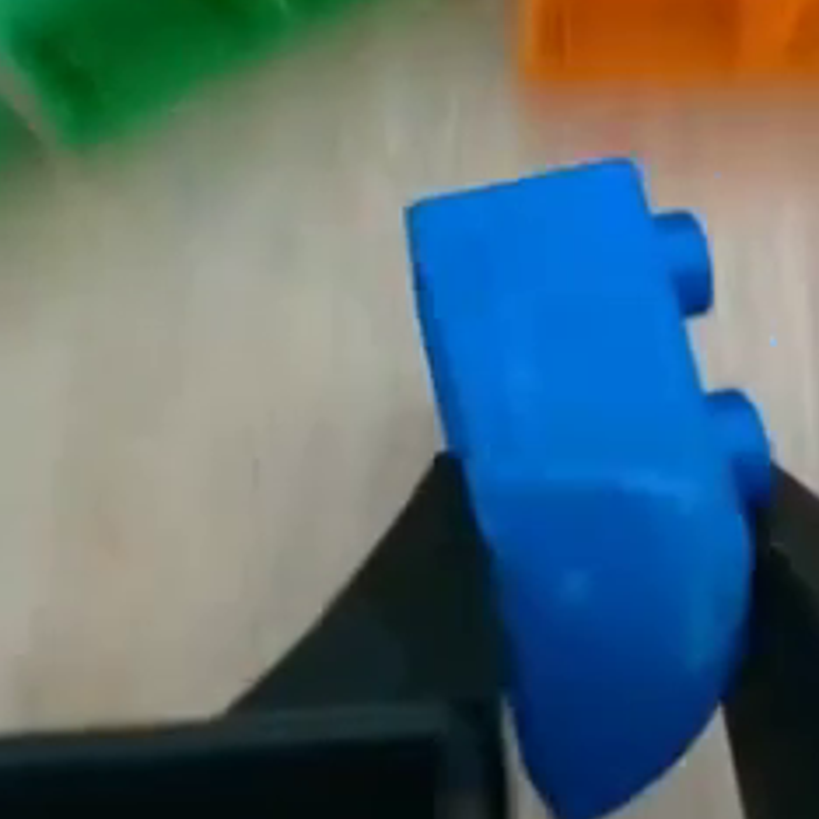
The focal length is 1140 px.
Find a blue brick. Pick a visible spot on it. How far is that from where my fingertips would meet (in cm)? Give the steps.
Where the fingertips would meet: at (608, 504), depth ≈ 10.9 cm
Blue brick: at (610, 460), depth ≈ 8.7 cm
Forward = object depth − fingertip depth = 8.7 − 10.9 = -2.2 cm
Right of the fingertips ≈ -0.2 cm
Down from the fingertips ≈ -0.7 cm
Total distance = √(forward² + right² + down²) = √((-2.2)² + (-0.2)² + (-0.7)²) = 2.3 cm
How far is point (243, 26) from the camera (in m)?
0.145
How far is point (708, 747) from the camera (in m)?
0.130
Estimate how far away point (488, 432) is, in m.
0.088
